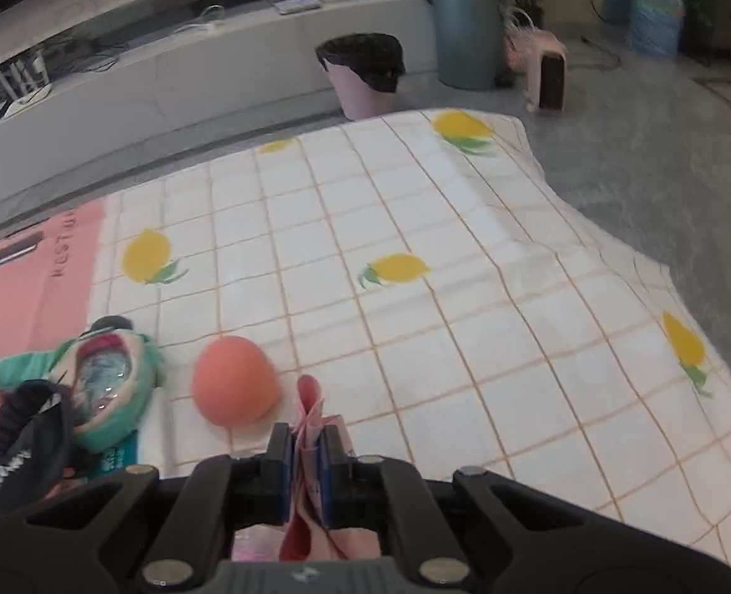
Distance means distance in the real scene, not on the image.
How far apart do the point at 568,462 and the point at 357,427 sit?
0.117m

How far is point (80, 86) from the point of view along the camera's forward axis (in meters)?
1.214

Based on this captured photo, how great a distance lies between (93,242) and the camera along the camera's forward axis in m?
0.388

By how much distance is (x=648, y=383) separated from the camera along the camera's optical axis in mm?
245

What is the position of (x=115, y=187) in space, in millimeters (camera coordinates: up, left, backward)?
(342, 740, -1250)

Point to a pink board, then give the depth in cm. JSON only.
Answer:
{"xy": [20, 272], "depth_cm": 37.5}

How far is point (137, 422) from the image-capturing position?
9.60 inches

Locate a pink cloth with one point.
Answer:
(312, 410)

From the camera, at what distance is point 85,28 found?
1.274 meters

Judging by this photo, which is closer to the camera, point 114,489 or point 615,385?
point 114,489

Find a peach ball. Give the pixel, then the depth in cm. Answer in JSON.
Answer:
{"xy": [235, 382], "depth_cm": 23.4}

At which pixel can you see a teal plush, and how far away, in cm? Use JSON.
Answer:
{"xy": [108, 379], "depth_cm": 25.1}

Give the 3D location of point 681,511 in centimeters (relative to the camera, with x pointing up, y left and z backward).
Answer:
(-10.9, -17.3, -19.0)

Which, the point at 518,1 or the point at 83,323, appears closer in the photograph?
the point at 83,323

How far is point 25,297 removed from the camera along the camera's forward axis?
0.351 meters

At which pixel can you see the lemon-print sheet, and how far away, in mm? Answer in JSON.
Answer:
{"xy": [441, 253], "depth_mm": 328}

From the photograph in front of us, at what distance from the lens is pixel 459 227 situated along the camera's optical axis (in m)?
0.344

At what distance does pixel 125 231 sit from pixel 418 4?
1382mm

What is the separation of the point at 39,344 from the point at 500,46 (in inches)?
58.85

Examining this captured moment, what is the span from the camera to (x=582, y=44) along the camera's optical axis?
173.1cm

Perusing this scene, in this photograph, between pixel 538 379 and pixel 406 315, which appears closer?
pixel 538 379

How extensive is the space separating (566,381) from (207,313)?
0.240 meters
